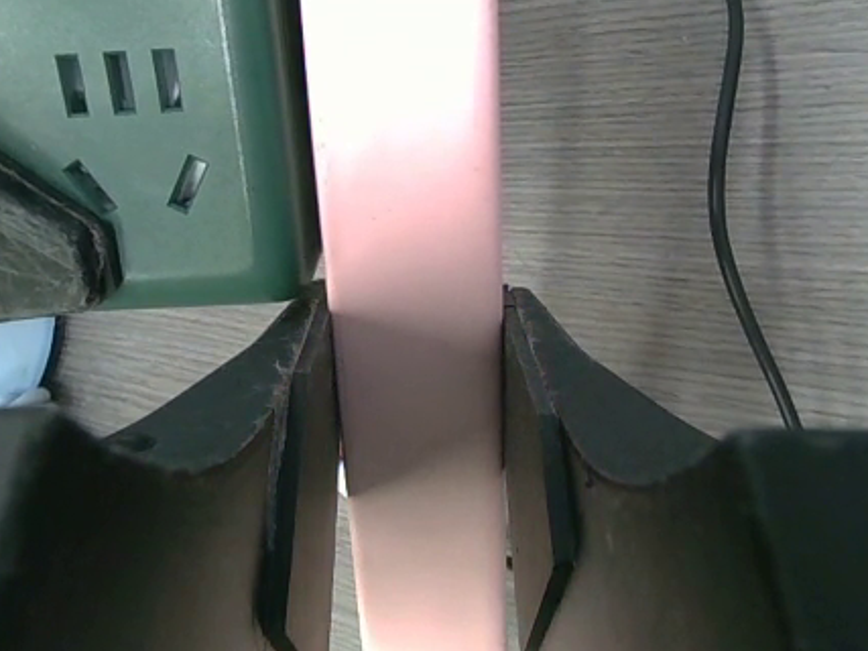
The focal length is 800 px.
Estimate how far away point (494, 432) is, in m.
0.129
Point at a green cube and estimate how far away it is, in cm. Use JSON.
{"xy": [98, 131], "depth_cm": 10.4}
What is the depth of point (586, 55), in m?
0.229
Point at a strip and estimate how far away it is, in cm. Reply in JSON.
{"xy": [403, 131], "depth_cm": 11.4}
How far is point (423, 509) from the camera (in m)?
0.133
